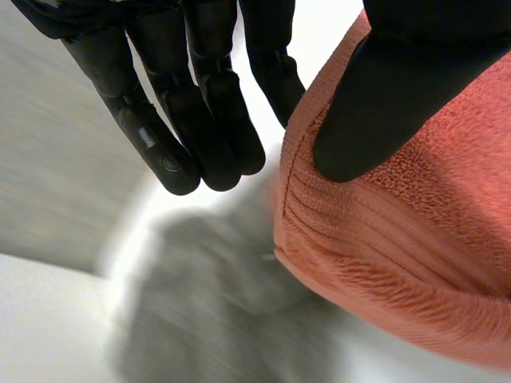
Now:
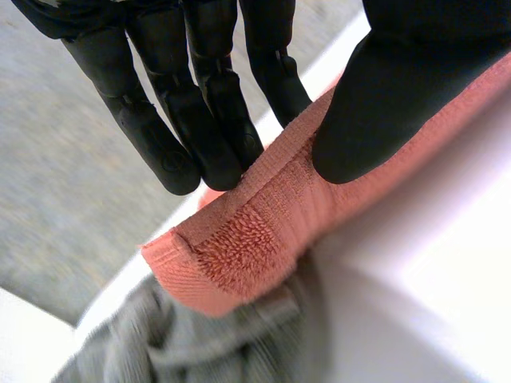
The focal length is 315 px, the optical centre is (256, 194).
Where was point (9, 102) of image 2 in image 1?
out of view
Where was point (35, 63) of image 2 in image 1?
out of view
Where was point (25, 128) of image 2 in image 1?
out of view
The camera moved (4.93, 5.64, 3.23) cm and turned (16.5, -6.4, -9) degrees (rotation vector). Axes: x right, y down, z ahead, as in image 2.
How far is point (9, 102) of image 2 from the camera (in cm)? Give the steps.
Same point in image 1: out of view, so can't triangulate
Estimated depth: about 47.3 cm
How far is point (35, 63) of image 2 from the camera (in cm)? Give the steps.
Same point in image 1: out of view, so can't triangulate
Estimated depth: about 47.7 cm
